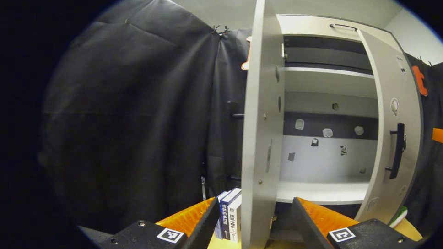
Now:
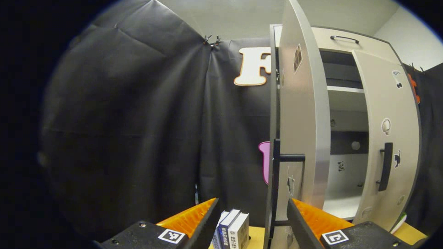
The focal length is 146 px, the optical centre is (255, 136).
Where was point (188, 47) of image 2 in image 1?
[197, 36]
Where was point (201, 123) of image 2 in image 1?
[210, 105]
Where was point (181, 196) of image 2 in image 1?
[189, 173]
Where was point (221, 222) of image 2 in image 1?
[222, 199]
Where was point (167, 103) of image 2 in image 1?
[178, 86]
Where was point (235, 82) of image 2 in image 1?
[243, 67]
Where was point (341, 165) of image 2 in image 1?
[343, 149]
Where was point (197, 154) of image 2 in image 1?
[206, 135]
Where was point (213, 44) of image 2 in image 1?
[221, 33]
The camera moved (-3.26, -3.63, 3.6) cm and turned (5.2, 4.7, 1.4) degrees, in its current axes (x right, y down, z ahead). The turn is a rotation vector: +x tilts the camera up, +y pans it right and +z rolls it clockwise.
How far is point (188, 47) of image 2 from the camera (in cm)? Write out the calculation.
Match in image 1: (197, 36)
Lens distortion: too large to triangulate
Estimated depth ≈ 51.8 cm
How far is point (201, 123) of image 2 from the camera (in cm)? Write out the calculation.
Match in image 1: (210, 105)
Lens distortion: too large to triangulate
Estimated depth ≈ 67.2 cm
